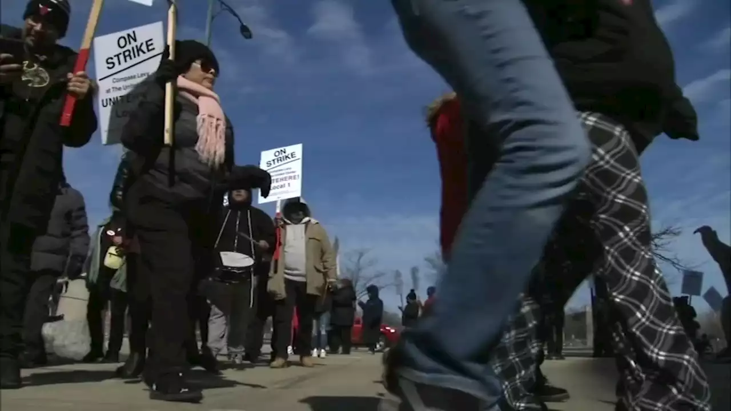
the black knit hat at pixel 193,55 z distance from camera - 16.0 feet
